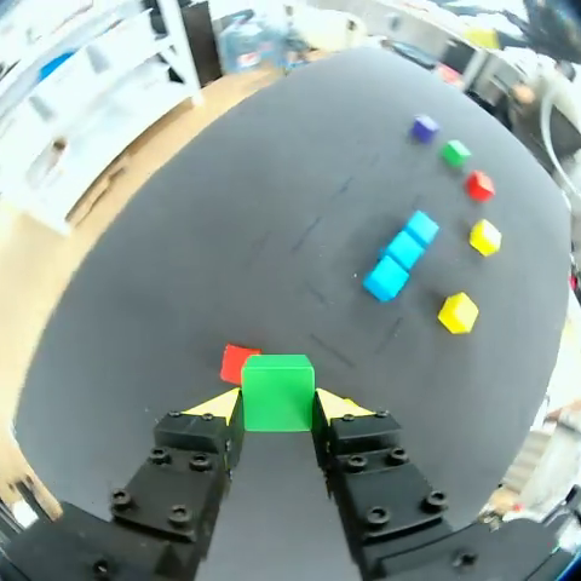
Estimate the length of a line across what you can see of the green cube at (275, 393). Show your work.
Physical size ≈ 3.1 cm
Edge pixels: (241, 393), (314, 393)
Size in the image = 314 − 241 = 73 px
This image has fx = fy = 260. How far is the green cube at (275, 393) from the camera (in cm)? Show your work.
Depth = focal length × physical size / size in the image = 260 × 3.1 / 73 = 11.0 cm
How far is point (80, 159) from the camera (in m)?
0.985
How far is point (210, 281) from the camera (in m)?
0.257
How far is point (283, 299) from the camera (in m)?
0.252
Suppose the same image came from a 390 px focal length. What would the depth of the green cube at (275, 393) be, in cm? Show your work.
Depth = focal length × physical size / size in the image = 390 × 3.1 / 73 = 16.6 cm
